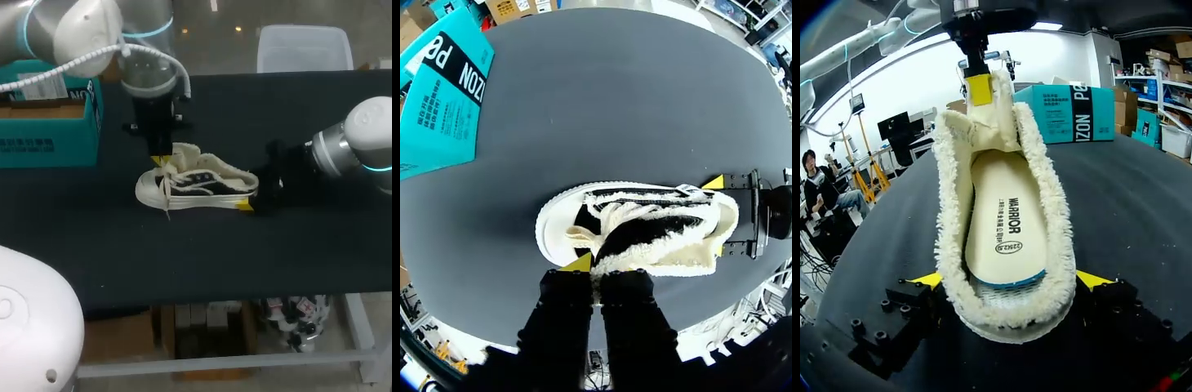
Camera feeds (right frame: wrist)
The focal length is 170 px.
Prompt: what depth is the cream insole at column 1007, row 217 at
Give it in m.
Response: That's 0.108m.

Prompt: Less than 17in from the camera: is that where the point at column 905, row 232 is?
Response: yes

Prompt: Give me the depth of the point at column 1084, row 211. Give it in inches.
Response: It's 6.1in away.

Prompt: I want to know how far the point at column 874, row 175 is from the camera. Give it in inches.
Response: It's 116.4in away.

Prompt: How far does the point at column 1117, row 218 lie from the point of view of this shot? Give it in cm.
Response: Looks like 13.6cm.

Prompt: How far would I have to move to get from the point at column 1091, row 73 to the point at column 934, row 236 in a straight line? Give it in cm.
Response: Approximately 421.5cm.

